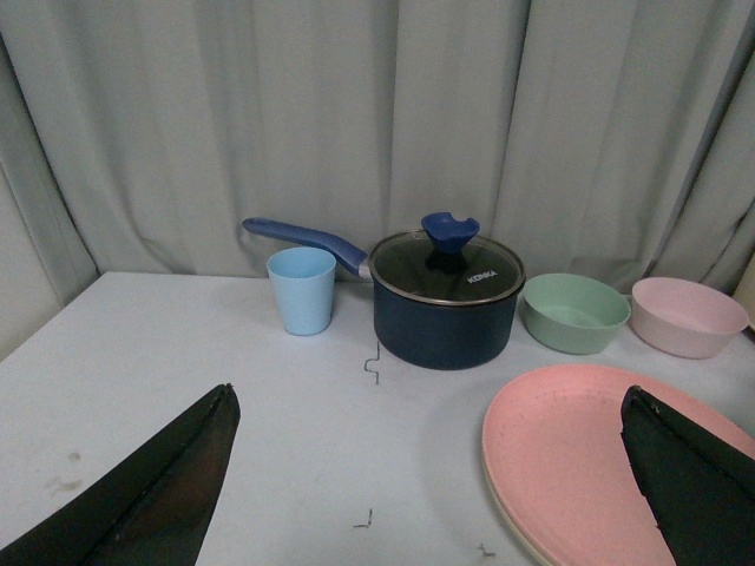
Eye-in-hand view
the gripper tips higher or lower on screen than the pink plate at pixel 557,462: higher
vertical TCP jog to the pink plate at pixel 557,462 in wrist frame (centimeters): 25 down
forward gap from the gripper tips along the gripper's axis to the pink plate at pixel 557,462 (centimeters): 19
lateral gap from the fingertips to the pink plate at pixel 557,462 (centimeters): 14 to the right
